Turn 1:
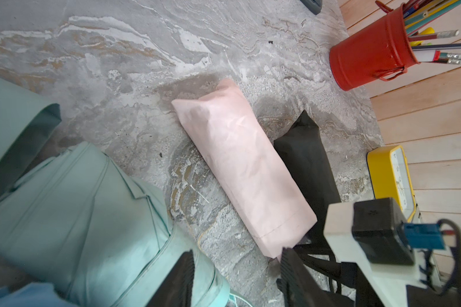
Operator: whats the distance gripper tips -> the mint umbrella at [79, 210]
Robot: About 9.0 centimeters
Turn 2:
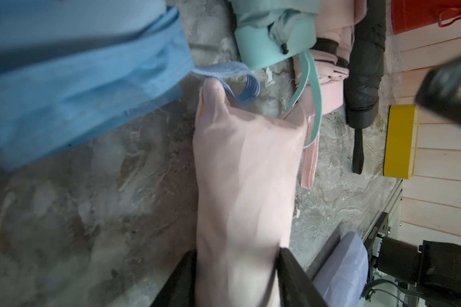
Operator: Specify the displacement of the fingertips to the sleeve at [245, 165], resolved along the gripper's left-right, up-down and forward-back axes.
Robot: 0.3 centimeters to the right; 4.8 centimeters up; 0.3 centimeters forward
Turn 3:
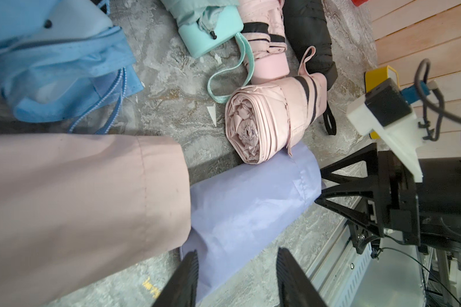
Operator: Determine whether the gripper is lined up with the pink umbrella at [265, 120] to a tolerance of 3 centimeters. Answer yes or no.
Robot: No
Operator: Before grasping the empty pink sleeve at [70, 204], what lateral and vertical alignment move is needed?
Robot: 7.9 centimeters to the left; 2.4 centimeters up
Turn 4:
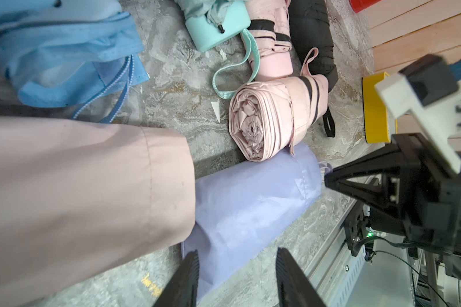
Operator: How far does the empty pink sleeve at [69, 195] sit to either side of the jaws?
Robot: 7.4 centimeters to the left
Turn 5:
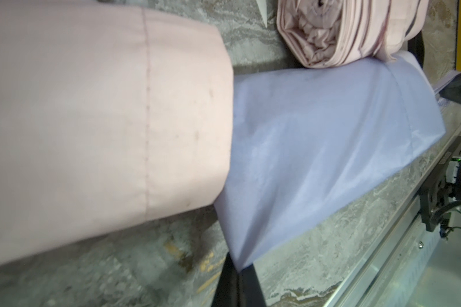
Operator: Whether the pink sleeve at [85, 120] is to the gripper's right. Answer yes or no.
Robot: No
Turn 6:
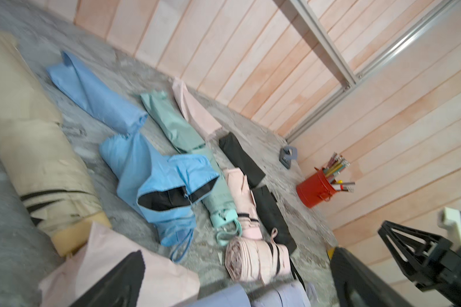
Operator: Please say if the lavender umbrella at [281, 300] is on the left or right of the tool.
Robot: Right
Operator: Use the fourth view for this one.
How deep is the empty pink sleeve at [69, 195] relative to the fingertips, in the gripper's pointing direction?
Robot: About 0.6 centimeters
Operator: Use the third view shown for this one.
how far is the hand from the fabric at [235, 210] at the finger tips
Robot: About 5.1 centimeters
